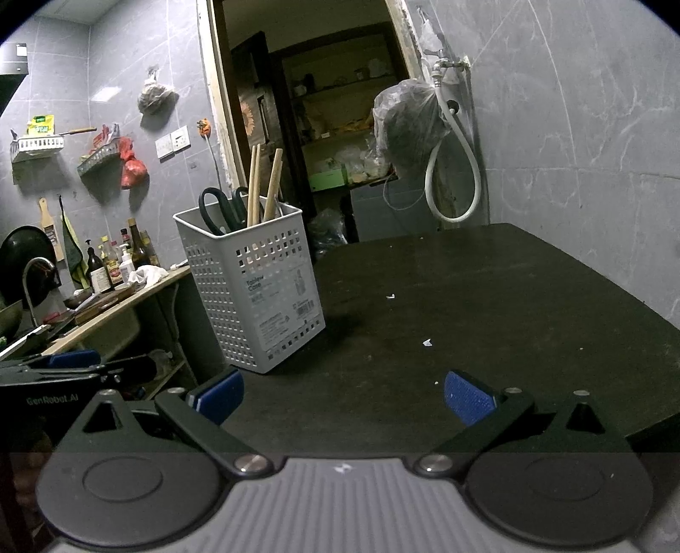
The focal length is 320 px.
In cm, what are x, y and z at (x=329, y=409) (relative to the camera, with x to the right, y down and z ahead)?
(-1.2, 9.0, 23.9)

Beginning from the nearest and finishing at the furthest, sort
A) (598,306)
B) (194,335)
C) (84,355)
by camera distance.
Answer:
(84,355) → (598,306) → (194,335)

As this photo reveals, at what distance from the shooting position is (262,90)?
63.81 inches

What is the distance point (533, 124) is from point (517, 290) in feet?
1.136

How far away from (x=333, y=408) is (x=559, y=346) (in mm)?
208

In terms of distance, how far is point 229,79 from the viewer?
1.010m

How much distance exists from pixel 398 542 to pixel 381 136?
3.092ft

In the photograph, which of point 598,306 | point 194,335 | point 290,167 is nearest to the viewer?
point 598,306

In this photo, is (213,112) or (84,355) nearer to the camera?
(84,355)

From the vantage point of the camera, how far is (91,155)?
3.219 ft

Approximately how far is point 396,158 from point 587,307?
739 mm

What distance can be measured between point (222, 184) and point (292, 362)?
0.998 meters

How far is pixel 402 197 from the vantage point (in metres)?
1.333

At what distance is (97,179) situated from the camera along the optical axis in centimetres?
110.6

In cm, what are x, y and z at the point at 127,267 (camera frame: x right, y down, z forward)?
(-92.8, -12.3, 111.4)

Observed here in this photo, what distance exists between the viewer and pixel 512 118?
532 mm

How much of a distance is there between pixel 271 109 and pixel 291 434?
6.418 ft

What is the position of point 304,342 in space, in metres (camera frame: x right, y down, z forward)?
(-0.045, 0.052, 0.352)

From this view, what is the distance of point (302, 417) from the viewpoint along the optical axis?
236 mm

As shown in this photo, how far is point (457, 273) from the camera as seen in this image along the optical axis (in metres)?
0.465

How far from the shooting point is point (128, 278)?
1.007 metres

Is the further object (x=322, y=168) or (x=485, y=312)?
(x=322, y=168)

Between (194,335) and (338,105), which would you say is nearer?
(194,335)
